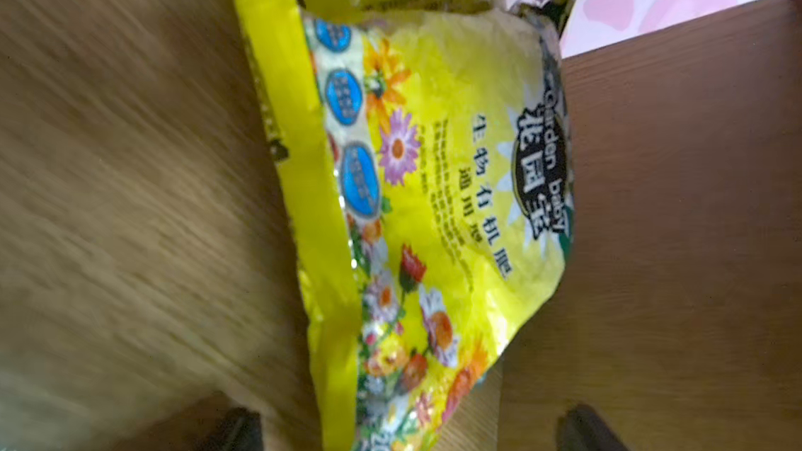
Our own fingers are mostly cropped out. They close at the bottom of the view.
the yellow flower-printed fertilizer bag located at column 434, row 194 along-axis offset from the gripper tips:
3.8 centimeters.
